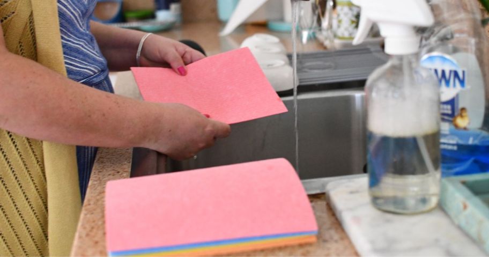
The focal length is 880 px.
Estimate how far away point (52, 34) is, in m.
1.281
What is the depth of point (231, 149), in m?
1.520
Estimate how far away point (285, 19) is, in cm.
236.2
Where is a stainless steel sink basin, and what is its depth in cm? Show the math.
Position in the image: (278, 139)
Endpoints: (133, 167), (364, 126)
Apparent span = √((364 − 133)² + (167 − 126)²) = 235 px
Physical span ≈ 41.3 cm
Distance from the camera = focal length × physical span ÷ apparent span = 880 × 41.3 ÷ 235 = 154.7 cm
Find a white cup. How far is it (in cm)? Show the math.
Position in the image: (263, 42)
Endpoints: (243, 41), (283, 45)
Apparent span = √((283 − 243)² + (45 − 41)²) = 40 px
Physical span ≈ 8.1 cm
Distance from the camera = focal length × physical span ÷ apparent span = 880 × 8.1 ÷ 40 = 178.2 cm
